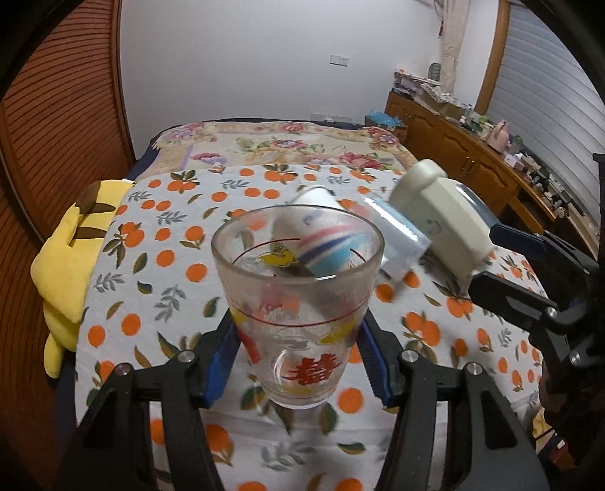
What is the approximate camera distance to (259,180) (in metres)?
0.308

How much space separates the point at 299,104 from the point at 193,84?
38.43 inches

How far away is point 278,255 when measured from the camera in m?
0.111

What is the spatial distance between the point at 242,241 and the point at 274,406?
12.0 cm

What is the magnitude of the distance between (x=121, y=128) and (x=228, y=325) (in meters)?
1.185

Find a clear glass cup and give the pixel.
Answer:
(298, 302)

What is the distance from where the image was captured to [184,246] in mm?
216

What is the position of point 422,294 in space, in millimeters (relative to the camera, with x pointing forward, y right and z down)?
(220, 130, 46)

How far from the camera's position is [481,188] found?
1141 millimetres

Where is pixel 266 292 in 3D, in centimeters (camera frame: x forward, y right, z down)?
(6.3, -0.9, 1.1)

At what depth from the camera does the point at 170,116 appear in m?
1.551

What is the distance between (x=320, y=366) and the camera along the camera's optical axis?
86 mm

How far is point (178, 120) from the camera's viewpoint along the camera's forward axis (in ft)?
5.259

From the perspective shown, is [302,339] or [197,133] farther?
[197,133]

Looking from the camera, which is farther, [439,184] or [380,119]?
[380,119]

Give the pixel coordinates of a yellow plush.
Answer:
[72, 260]

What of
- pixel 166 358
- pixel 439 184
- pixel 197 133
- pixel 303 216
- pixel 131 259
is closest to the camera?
pixel 303 216

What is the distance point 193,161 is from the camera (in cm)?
77.0

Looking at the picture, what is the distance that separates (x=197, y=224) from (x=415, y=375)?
0.244 m
